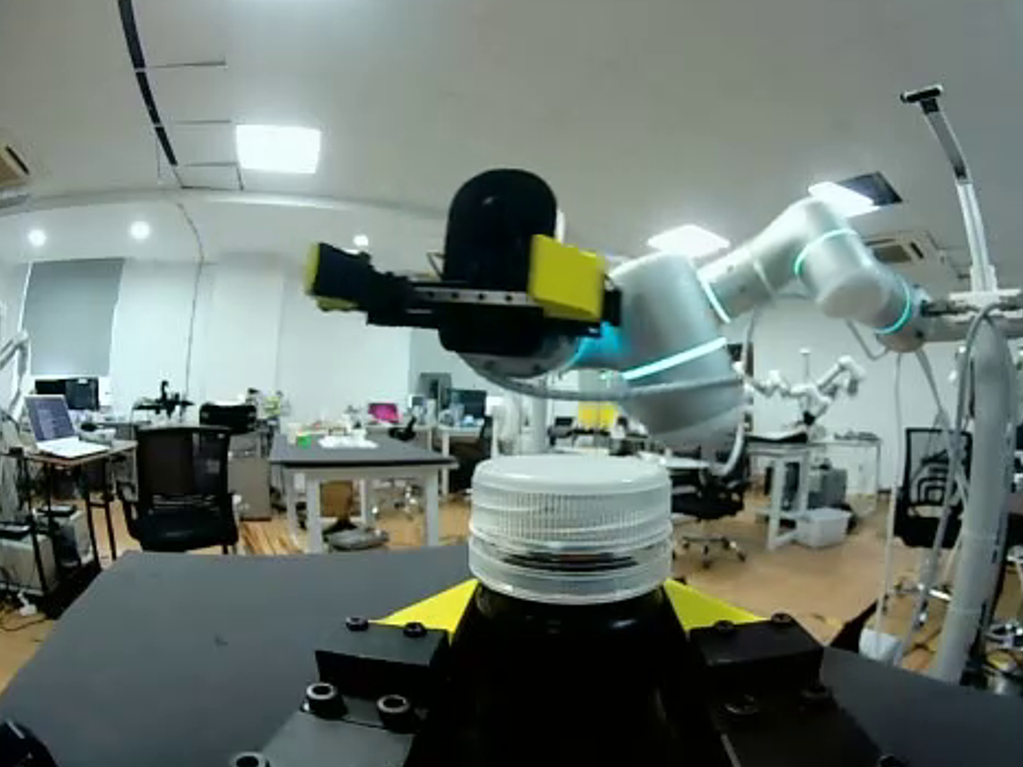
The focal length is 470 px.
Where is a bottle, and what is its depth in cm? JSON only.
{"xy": [566, 741], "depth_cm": 7.6}
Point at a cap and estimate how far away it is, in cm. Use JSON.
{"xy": [570, 527], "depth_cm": 8.7}
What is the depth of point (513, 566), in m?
0.088
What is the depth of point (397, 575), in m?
0.565
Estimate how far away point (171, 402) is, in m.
1.918
